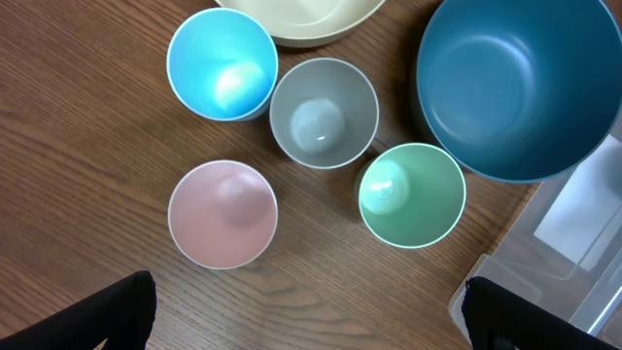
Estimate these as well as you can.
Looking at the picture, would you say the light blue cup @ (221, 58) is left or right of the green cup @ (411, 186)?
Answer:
left
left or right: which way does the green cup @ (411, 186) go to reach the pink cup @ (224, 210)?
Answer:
left
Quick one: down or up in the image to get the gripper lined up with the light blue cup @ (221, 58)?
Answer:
up
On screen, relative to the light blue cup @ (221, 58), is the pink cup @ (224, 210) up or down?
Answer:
down
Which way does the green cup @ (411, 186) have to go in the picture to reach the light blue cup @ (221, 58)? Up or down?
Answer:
up
